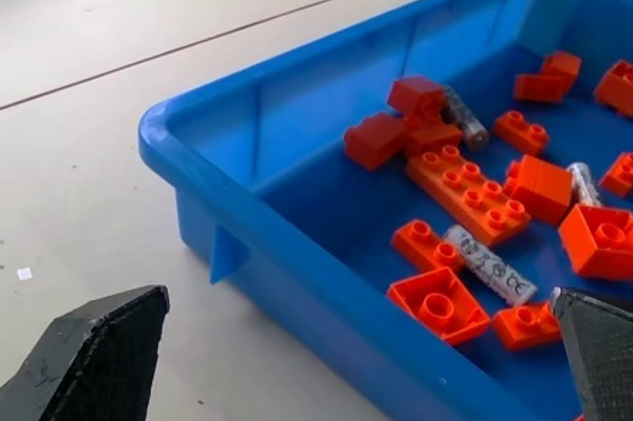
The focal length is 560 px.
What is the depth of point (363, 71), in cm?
26.8
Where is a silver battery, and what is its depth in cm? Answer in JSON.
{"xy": [482, 260], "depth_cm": 23.3}
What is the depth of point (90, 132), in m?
0.255
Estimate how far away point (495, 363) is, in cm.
21.5
